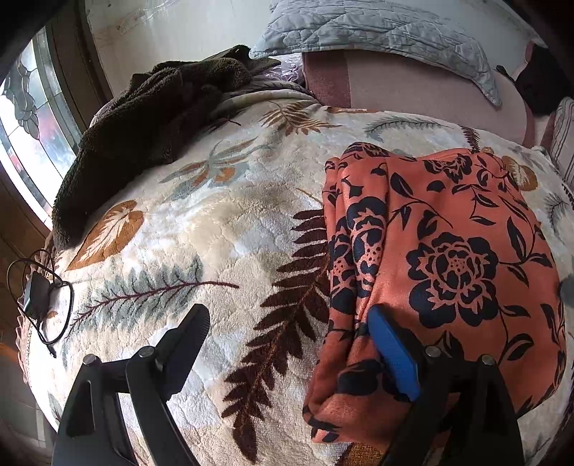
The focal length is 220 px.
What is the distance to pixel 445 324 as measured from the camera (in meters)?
0.092

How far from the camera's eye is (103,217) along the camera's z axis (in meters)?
0.254

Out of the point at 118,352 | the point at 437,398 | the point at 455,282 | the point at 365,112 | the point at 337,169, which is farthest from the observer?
the point at 365,112

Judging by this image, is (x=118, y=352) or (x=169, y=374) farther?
(x=118, y=352)

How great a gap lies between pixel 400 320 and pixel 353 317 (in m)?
0.027

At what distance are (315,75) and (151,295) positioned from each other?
1.819ft

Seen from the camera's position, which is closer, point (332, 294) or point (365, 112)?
point (332, 294)

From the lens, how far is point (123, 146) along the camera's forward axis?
27.0 centimetres

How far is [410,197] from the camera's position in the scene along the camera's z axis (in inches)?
5.51

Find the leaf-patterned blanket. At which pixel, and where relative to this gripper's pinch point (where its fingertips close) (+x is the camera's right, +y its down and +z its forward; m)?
(215, 229), offset (-0.062, -0.050, 0.056)

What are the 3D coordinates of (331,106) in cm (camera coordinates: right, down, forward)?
(11.1, -34.2, 44.8)

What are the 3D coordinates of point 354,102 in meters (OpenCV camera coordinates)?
(0.165, -0.346, 0.427)

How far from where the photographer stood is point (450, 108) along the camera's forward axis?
14.15 inches

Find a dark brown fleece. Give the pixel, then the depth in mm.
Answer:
(143,125), 285 mm

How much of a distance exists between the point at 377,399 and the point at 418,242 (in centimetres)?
9.5

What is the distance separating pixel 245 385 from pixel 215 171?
257 millimetres

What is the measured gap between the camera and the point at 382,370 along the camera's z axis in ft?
0.255

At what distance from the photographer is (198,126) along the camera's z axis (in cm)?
36.0

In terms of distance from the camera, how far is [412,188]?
146 mm

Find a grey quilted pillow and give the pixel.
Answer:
[377, 32]
